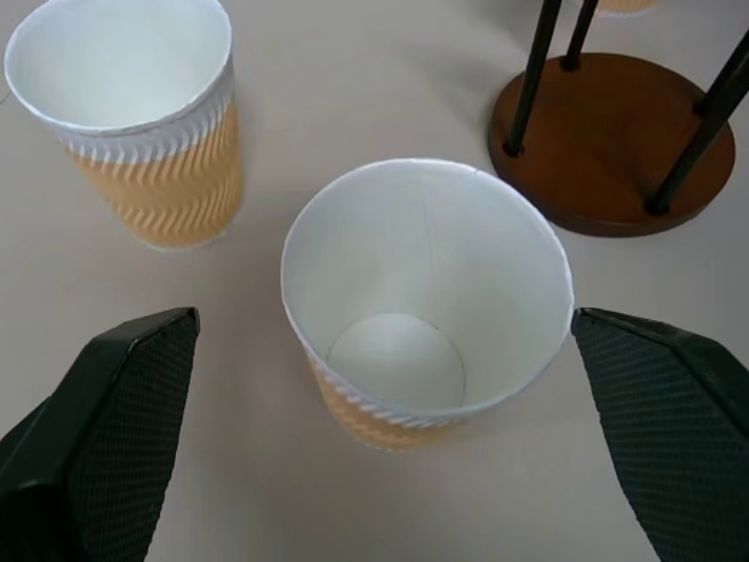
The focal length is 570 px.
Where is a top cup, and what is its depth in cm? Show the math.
Location: (117, 63)
Opposite edges: (79, 162), (230, 32)
Size in the image = sqrt((230 - 79)^2 + (162 - 32)^2) = 199 px
Actual size ≈ 6.9 cm
Distance = focal length * actual size / size in the image = 570 * 6.9 / 199 = 19.8 cm
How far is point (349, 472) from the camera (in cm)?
20.3
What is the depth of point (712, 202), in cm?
25.1
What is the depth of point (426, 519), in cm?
19.5
